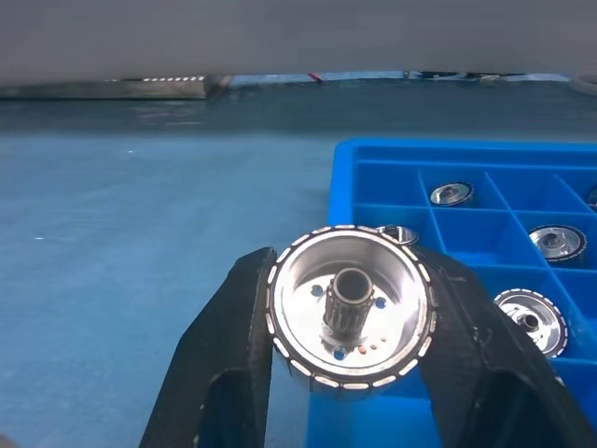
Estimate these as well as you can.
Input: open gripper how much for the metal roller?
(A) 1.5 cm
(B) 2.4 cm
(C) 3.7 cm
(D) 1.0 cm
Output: (C) 3.7 cm
